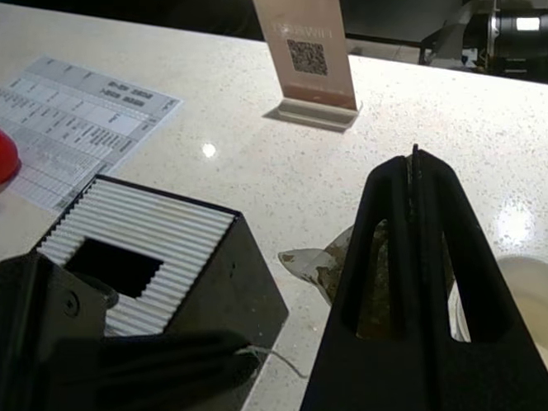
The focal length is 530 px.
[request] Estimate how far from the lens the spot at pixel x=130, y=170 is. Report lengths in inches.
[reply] 26
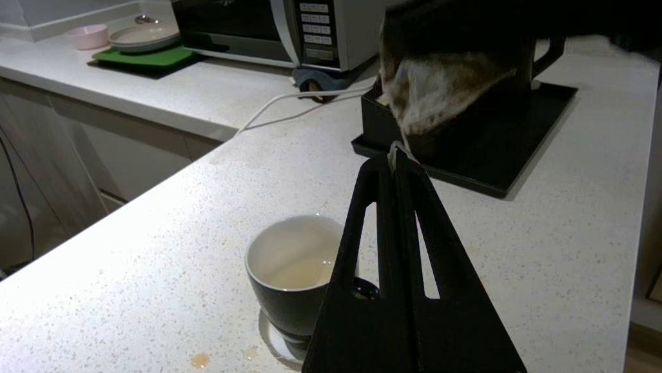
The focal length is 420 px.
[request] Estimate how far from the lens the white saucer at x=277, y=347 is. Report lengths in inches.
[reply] 15
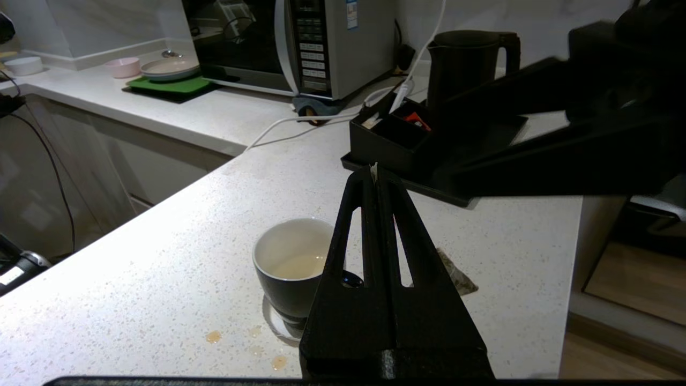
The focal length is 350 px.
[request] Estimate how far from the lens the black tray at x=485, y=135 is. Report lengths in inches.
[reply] 28
